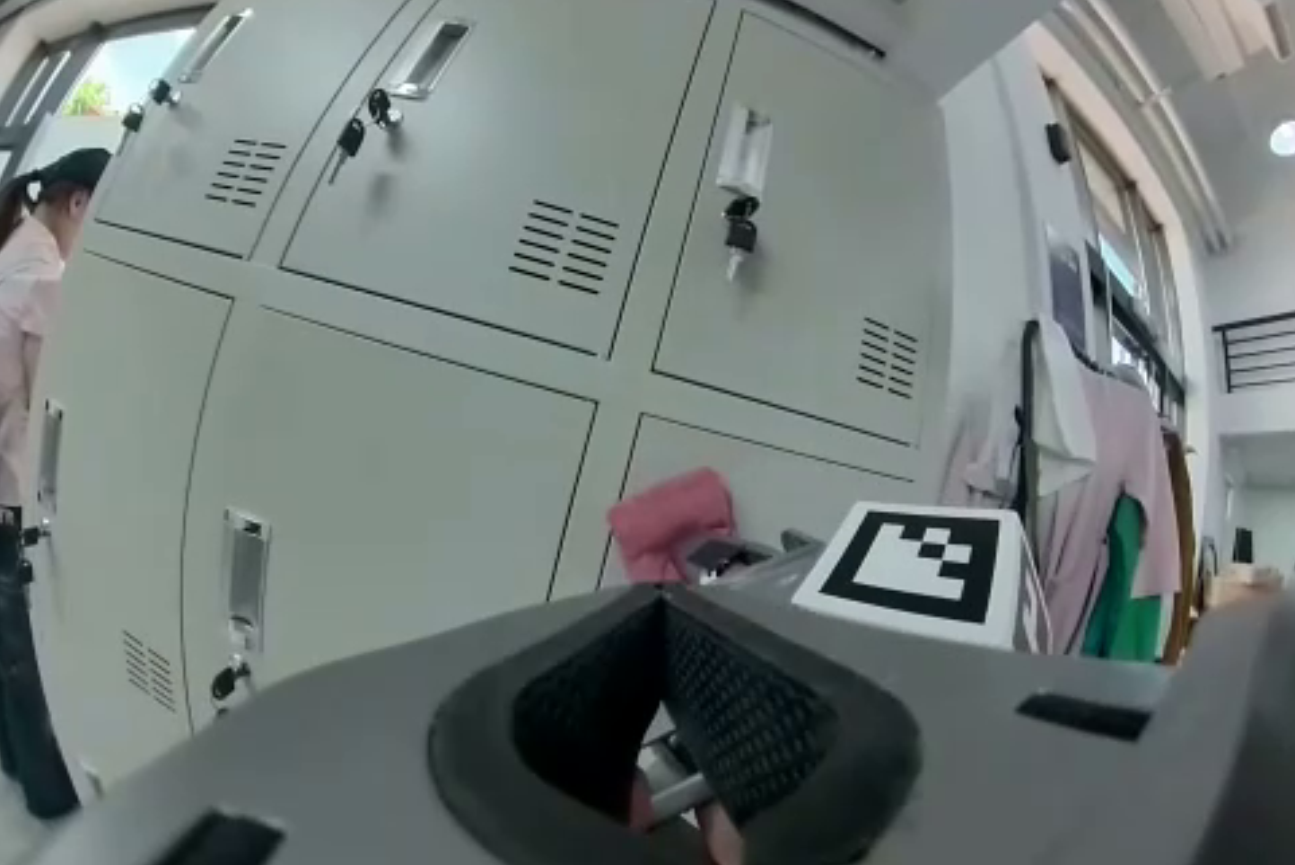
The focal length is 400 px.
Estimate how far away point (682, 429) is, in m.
0.288
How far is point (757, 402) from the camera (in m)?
0.304
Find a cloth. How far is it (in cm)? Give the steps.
Pixel: (674, 518)
Edge pixels: (619, 554), (734, 502)
Size in pixels = √((734 − 619)² + (554 − 502)²) = 126 px
Actual size ≈ 8.2 cm
Distance = focal length × actual size ÷ size in pixels = 400 × 8.2 ÷ 126 = 26.0 cm
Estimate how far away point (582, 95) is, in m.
0.296
